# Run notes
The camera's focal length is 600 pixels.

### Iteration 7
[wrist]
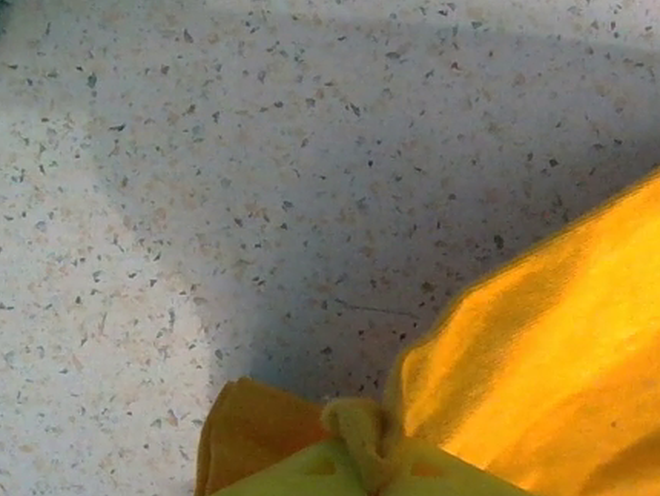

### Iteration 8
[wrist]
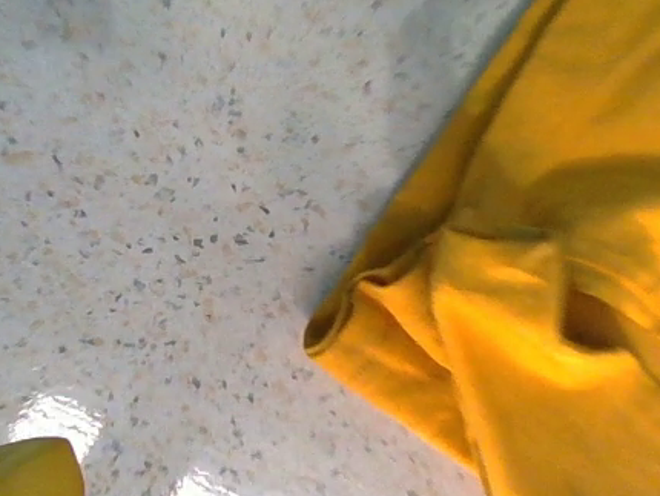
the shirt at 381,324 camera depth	17 centimetres
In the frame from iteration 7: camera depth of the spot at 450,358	17 centimetres
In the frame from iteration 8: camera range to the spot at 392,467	19 centimetres
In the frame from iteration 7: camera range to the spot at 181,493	21 centimetres
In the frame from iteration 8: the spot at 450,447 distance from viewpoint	19 centimetres
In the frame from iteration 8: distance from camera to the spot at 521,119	17 centimetres
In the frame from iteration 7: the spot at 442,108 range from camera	18 centimetres
